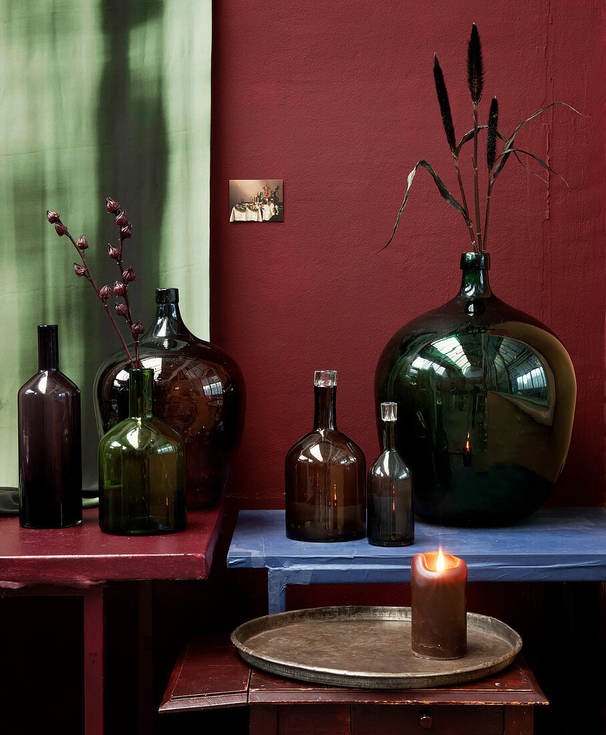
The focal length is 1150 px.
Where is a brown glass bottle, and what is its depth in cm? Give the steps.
Pixel: (183, 396)
Edge pixels: (156, 290), (224, 484)
Span in pixels = √((224 - 156)² + (484 - 290)²) = 206 px
Actual span ≈ 44.0 cm
Depth = focal length · actual span / span in pixels = 1150 · 44.0 / 206 = 245.6 cm
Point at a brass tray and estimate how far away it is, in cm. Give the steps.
Pixel: (368, 648)
Edge pixels: (231, 639), (516, 655)
Span in pixels = √((516 - 231)² + (655 - 639)²) = 285 px
Actual span ≈ 52.2 cm
Depth = focal length · actual span / span in pixels = 1150 · 52.2 / 285 = 210.6 cm
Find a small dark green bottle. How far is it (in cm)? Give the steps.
Pixel: (141, 469)
Edge pixels: (140, 369), (141, 535)
Span in pixels = √((141 - 140)² + (535 - 369)²) = 166 px
Actual span ≈ 32.6 cm
Depth = focal length · actual span / span in pixels = 1150 · 32.6 / 166 = 225.8 cm
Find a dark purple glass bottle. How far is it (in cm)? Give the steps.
Pixel: (49, 442)
Edge pixels: (48, 324), (51, 527)
Span in pixels = √((51 - 48)² + (527 - 324)²) = 203 px
Actual span ≈ 40.6 cm
Depth = focal length · actual span / span in pixels = 1150 · 40.6 / 203 = 230.0 cm
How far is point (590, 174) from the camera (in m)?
2.832
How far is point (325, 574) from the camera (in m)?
2.191
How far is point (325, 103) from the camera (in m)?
2.819
